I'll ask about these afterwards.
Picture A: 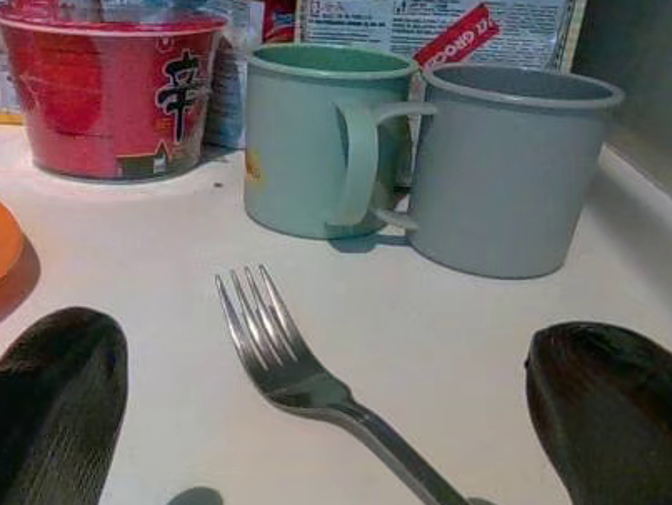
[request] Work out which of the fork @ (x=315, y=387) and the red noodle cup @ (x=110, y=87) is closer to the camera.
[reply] The nearer one is the fork.
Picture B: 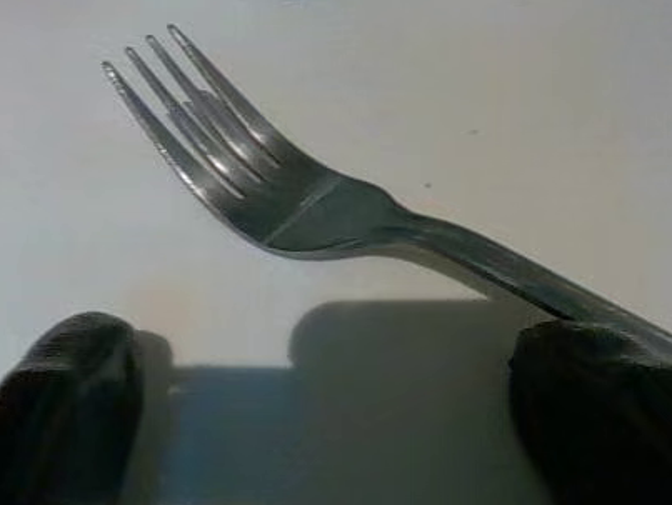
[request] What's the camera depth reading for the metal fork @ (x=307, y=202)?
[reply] Depth: 5.2 inches.
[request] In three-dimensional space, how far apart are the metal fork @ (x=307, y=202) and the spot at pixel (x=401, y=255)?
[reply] That's roughly 0.9 inches.
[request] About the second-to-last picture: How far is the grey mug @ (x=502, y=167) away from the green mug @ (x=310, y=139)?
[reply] They're about 3.4 inches apart.
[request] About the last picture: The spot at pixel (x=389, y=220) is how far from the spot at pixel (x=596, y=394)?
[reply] Best guess: 2.3 inches.
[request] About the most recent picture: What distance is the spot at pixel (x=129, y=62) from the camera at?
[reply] It's 7.1 inches away.
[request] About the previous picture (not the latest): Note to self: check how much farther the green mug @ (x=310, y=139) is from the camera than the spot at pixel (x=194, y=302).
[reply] Around 1.9 inches deeper.
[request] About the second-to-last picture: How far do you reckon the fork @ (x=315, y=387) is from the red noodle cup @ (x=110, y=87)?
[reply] Best guess: 8.8 inches.
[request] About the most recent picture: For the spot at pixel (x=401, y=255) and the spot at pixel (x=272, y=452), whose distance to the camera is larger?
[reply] The more distant is the spot at pixel (x=401, y=255).
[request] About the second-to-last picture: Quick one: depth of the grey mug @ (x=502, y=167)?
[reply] That's 11.7 inches.
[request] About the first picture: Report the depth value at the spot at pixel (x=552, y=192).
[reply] The spot at pixel (x=552, y=192) sits about 12.0 inches away.
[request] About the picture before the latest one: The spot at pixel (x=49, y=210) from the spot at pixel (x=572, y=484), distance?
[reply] I get 12.2 inches.
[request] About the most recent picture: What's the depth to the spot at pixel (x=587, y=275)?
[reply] Approximately 4.7 inches.
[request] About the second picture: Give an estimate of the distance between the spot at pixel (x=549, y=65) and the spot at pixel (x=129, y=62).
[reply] Roughly 4.2 inches.
